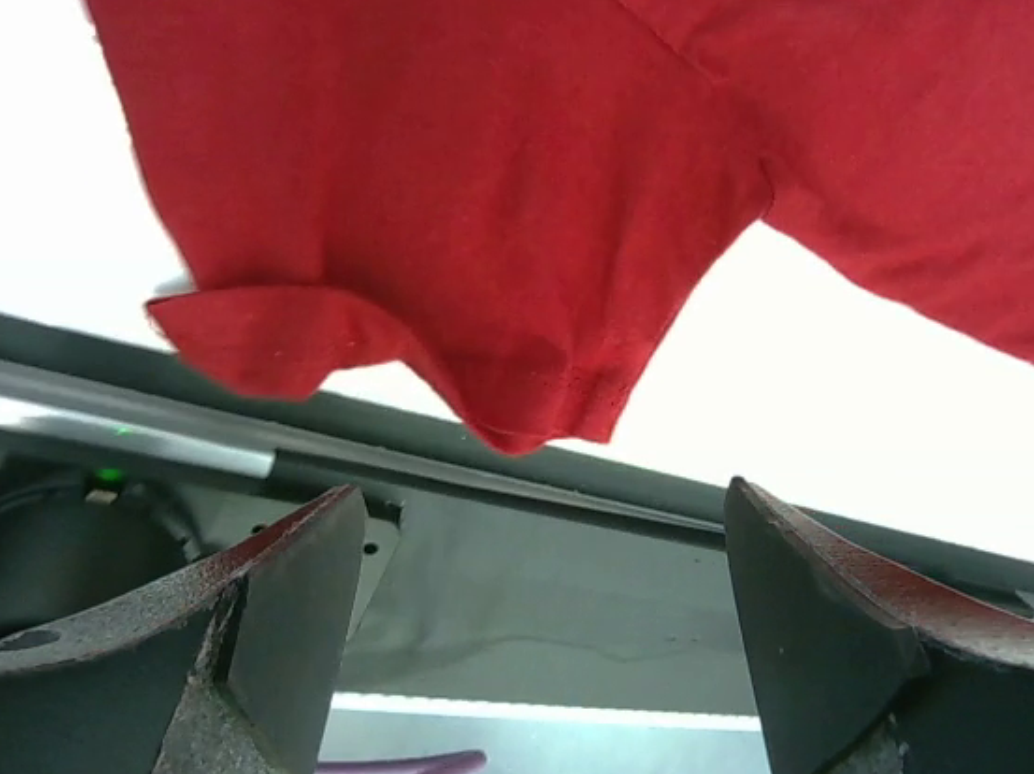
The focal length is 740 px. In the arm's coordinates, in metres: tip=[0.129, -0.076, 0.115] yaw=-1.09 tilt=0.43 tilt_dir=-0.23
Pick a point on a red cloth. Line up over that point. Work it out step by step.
Red cloth: pixel (472, 171)
Going straight down, the gripper lands at: (448, 302)
Offset right in the image ≈ 0.010 m
Offset up in the image ≈ 0.041 m
Image right, in the arm's axes = (cos(yaw), sin(yaw)) = (cos(-1.09), sin(-1.09)) = (0.462, -0.887)
Image up, in the arm's axes = (-sin(yaw), cos(yaw)) = (0.887, 0.462)
Move = offset right × image right + offset up × image up = 0.010 × (0.462, -0.887) + 0.041 × (0.887, 0.462) = (0.041, 0.010) m
Target = tip + move = (0.129, -0.076) + (0.041, 0.010) = (0.170, -0.066) m
Length of the move = √(0.041² + 0.010²) = 0.042 m
Lined up to begin with (within 0.02 m)? 0.042 ≥ 0.02, so no
